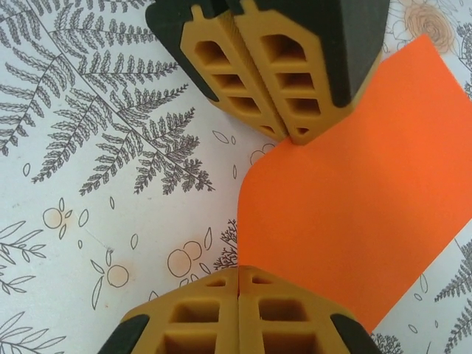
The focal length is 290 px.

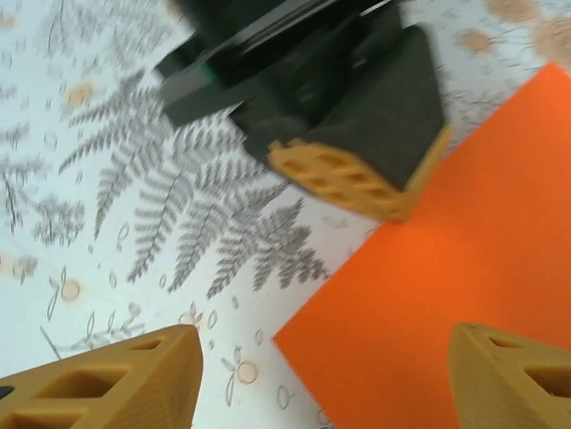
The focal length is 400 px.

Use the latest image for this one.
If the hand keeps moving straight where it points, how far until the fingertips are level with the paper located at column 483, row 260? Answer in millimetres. Approx. 70 mm.
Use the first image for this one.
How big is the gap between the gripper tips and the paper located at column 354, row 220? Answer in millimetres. 74 mm in a straight line.
